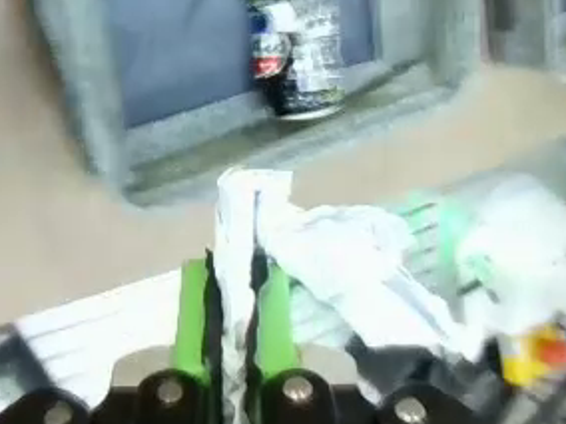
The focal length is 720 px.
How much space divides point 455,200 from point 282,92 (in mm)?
442

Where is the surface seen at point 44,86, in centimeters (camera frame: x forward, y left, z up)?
(44.5, 15.3, 8.0)

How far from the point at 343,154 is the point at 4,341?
1.151 ft

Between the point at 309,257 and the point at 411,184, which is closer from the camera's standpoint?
the point at 309,257

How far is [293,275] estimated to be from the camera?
0.146m

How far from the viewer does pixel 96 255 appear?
512 millimetres

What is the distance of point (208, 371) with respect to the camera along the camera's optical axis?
123 mm

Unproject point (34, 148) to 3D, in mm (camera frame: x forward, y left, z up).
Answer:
(459, 164, 40)

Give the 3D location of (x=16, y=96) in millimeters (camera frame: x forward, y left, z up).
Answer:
(440, 171, 73)

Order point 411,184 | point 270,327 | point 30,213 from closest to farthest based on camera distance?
point 270,327 → point 30,213 → point 411,184

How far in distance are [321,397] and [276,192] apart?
0.048m

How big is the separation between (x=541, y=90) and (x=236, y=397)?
617 mm

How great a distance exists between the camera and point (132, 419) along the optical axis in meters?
0.108

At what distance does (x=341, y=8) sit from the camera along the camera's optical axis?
522 mm

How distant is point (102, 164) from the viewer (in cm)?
39.4

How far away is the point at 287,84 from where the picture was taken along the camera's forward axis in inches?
18.72

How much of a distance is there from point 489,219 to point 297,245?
0.765 meters

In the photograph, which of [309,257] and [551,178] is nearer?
[309,257]

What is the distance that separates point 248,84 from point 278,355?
405 mm

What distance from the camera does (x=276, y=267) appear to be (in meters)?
0.145

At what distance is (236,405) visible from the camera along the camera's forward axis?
0.132m

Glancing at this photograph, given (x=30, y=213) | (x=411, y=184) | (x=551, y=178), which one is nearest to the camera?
(x=30, y=213)
